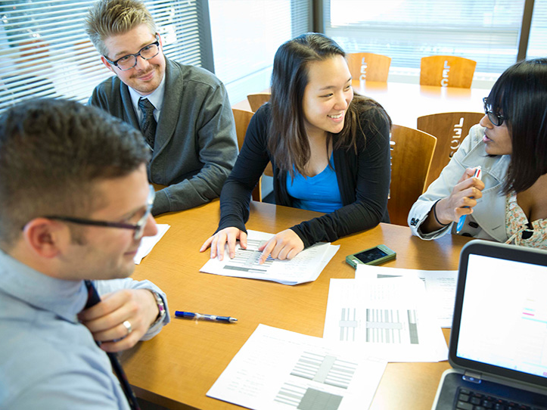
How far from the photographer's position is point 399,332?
108 cm

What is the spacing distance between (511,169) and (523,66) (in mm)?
295

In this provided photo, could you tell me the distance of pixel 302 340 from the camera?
107 cm

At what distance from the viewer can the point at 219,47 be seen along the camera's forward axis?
11.1ft

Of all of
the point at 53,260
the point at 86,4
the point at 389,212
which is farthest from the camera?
the point at 86,4

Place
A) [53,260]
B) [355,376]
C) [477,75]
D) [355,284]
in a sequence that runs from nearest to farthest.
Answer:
[53,260] → [355,376] → [355,284] → [477,75]

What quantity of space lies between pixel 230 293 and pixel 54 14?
1842 millimetres

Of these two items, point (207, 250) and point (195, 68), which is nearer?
point (207, 250)

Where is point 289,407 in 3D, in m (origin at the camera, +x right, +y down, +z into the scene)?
(0.03, 0.40, 0.90)

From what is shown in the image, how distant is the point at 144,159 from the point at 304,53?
959 millimetres

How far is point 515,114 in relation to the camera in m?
1.29

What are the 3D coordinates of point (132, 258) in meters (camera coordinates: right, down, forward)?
(-0.24, 0.09, 0.79)

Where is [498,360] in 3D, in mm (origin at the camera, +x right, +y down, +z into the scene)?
(446, 308, 895)

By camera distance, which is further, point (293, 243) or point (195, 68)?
point (195, 68)

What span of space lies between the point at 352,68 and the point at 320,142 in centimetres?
226

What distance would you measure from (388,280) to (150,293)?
64 centimetres

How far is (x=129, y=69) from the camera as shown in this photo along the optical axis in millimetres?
1815

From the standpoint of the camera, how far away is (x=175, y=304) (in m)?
1.23

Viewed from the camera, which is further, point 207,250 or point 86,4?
point 86,4

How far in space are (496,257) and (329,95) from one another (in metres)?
0.86

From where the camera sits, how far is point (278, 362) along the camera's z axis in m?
1.01

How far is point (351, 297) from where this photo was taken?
1.20m

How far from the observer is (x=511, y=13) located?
398 cm
